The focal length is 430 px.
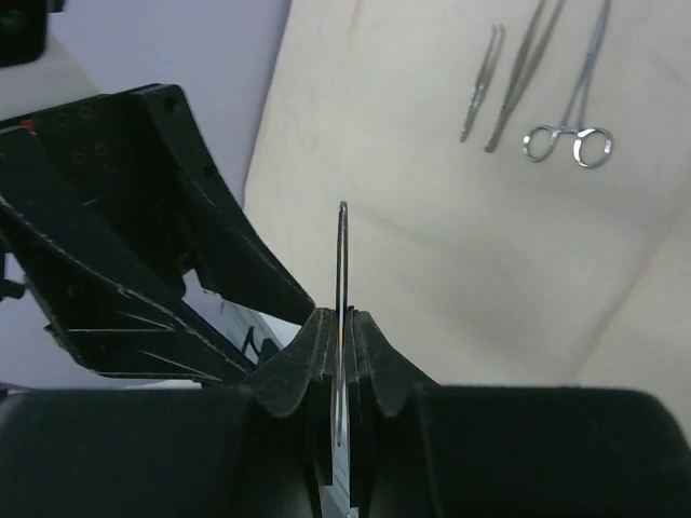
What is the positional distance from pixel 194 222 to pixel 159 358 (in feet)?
0.20

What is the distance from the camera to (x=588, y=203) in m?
0.30

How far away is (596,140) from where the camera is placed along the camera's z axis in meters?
0.30

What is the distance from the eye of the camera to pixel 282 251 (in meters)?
0.66

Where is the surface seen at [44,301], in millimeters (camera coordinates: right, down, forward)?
(-115, 17, 161)

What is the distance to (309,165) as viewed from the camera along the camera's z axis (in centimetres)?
60.4

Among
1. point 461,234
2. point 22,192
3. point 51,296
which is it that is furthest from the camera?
point 461,234

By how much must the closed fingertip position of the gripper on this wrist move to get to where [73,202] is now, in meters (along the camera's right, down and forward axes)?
(-0.093, -0.038, 0.001)

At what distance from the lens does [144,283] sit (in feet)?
0.50

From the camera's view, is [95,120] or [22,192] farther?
[95,120]

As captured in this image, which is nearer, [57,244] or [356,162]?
[57,244]

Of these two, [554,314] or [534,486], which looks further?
[554,314]

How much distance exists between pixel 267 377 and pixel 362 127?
18.37 inches

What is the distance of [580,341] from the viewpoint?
30.3 centimetres

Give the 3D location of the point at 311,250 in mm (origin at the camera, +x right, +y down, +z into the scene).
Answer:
(-44, -9, 594)

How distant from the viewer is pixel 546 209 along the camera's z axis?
0.33 m

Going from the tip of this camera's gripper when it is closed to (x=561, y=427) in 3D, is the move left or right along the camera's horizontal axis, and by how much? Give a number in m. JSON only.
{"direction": "right", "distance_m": 0.019}

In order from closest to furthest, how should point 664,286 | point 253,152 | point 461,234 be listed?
point 664,286 → point 461,234 → point 253,152

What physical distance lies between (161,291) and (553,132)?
30.5cm

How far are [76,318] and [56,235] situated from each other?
44 mm

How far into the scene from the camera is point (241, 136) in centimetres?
74.8

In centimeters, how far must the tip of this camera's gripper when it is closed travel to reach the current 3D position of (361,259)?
35.6

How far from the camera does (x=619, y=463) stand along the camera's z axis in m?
0.03

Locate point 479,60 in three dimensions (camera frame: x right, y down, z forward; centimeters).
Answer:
(12.3, -17.7, 38.1)

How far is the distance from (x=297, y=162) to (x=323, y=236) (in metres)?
0.14

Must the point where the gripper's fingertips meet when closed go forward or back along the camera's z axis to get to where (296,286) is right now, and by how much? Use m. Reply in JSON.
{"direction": "forward", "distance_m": 0.031}

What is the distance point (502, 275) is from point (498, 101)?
5.89 inches
